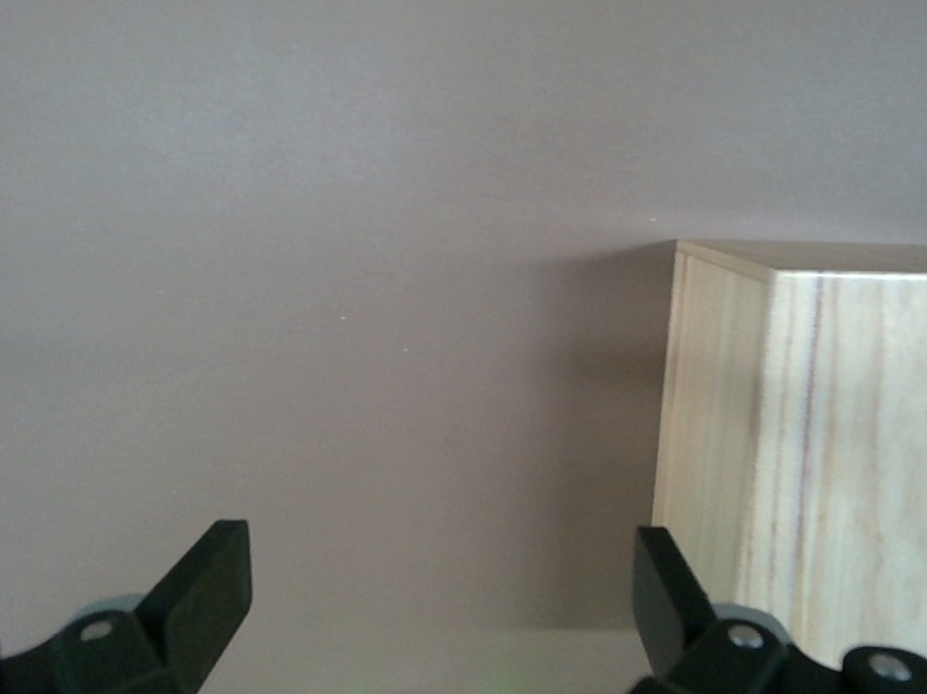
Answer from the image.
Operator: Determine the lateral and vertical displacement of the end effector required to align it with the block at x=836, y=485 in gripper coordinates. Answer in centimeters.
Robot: right: 24.0 cm; down: 7.1 cm
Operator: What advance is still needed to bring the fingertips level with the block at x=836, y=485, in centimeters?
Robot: 25.4 cm
